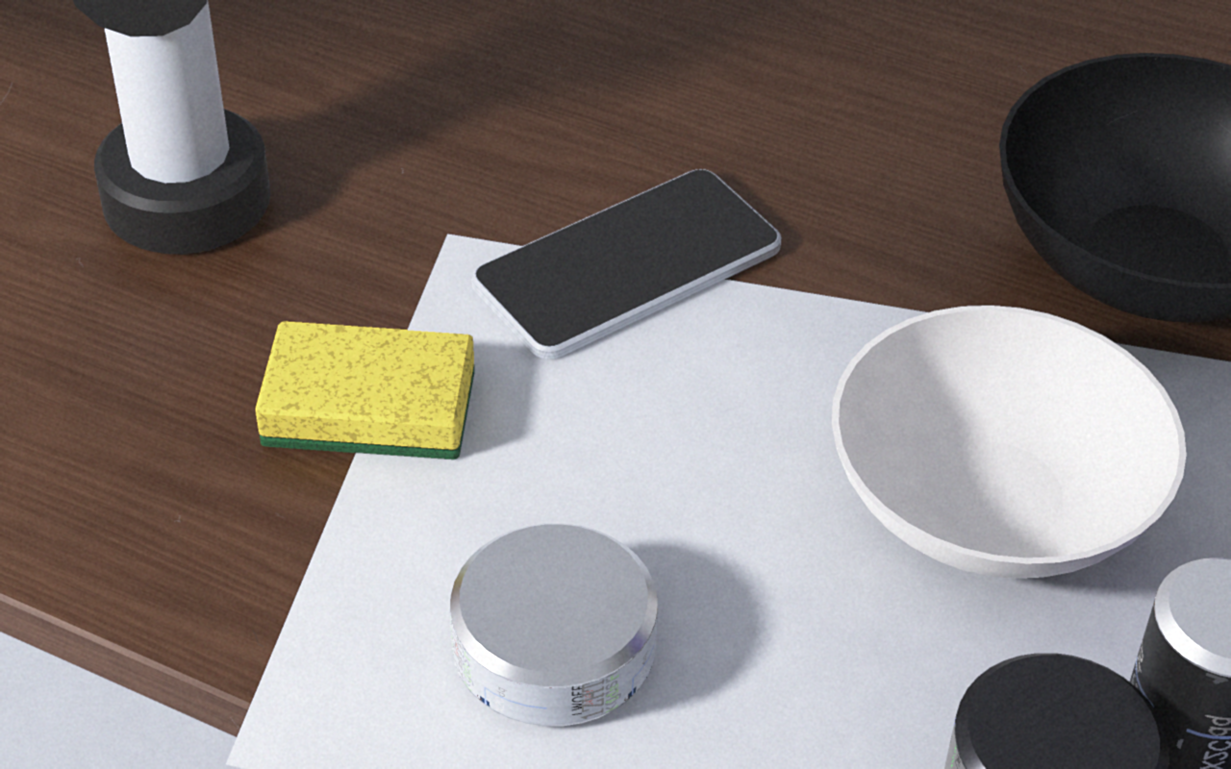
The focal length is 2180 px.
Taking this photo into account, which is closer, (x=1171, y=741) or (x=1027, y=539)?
(x=1171, y=741)

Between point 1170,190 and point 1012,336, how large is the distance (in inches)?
6.86

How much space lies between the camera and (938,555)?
90.6 centimetres

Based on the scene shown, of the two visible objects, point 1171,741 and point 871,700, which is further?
point 871,700

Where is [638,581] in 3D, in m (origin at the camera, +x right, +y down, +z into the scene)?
(0.009, 0.081, 0.895)

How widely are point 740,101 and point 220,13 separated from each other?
0.297 metres

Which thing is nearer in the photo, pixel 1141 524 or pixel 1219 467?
pixel 1141 524

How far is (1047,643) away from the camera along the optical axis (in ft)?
3.017

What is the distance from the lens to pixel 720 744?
88.2 centimetres

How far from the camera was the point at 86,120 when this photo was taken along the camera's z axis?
1153 mm

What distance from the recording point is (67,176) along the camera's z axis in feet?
3.678

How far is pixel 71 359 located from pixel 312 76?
236 millimetres

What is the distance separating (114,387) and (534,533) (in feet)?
0.765

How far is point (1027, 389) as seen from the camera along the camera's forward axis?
3.284 ft

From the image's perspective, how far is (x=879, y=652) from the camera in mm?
915

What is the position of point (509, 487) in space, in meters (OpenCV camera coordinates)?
(-0.048, 0.046, 0.976)

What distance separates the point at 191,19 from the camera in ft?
3.231
